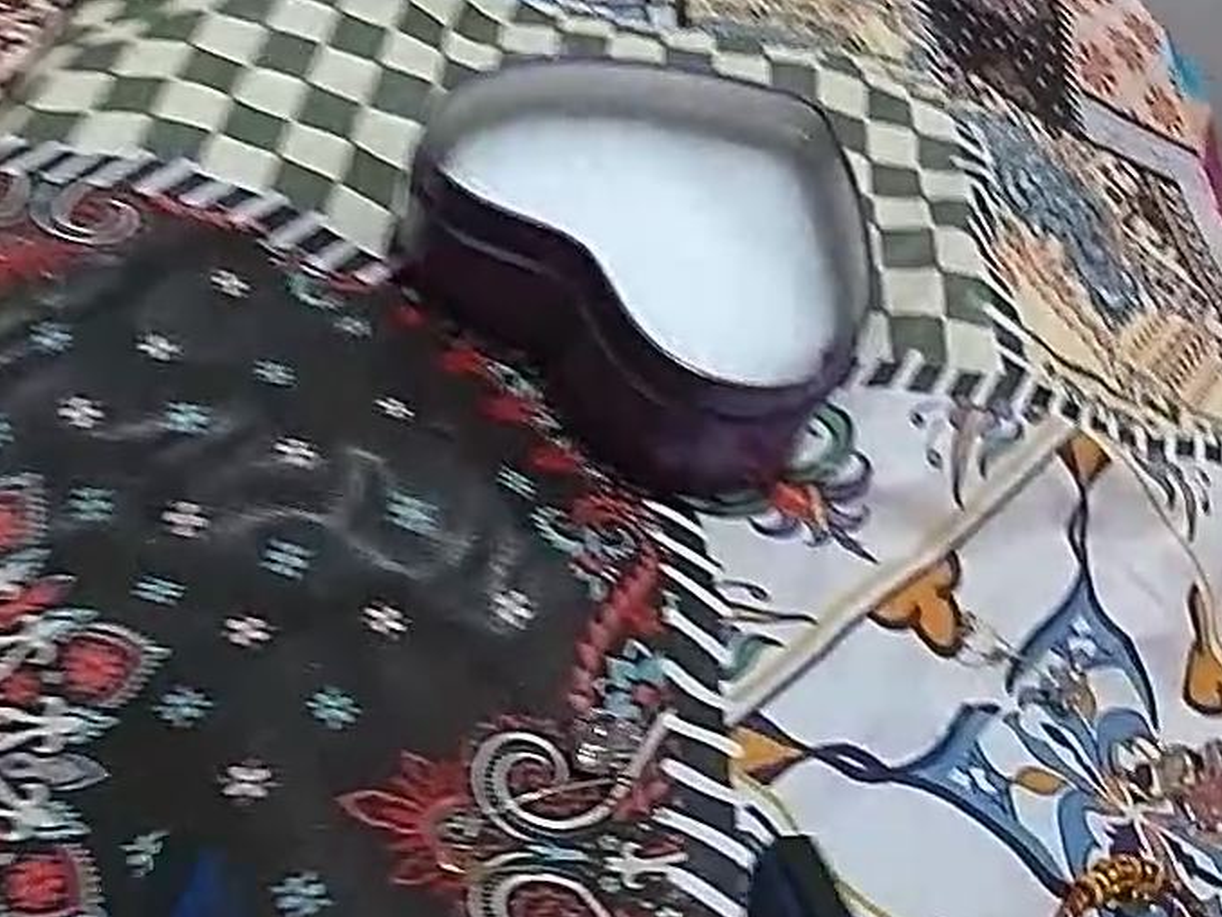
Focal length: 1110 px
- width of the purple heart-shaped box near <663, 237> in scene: 9.5 centimeters
